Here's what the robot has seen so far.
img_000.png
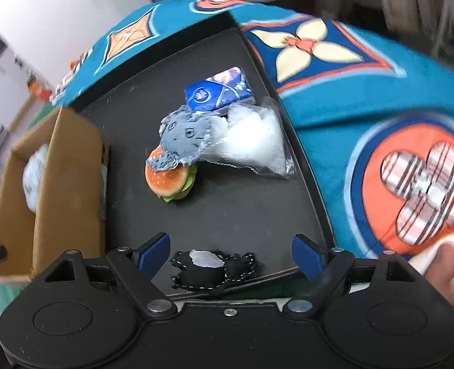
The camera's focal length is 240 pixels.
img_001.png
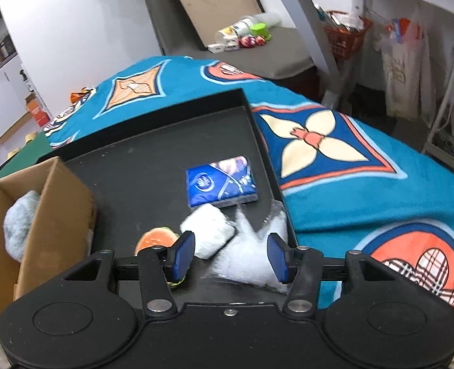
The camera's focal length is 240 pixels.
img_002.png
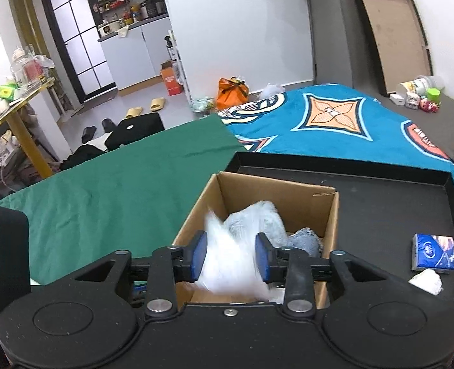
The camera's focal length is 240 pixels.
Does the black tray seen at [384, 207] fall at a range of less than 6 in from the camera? No.
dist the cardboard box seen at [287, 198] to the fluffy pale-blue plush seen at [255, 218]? 1.9 in.
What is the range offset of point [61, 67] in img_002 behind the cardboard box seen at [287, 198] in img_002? 78.4 in.
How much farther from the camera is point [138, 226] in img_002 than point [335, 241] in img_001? 7.6 in.
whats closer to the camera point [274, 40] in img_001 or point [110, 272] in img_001 Point [110, 272] in img_001.
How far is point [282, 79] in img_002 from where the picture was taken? 60.9 in.
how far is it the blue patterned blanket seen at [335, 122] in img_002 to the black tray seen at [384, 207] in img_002 10.3 in.
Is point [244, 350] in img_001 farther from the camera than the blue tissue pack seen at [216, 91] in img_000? No.
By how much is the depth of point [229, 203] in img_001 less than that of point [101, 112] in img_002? 80.2 in.
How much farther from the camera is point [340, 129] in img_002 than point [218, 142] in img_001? 6.4 in.
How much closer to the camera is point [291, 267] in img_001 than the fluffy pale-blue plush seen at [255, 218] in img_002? 6.5 in.
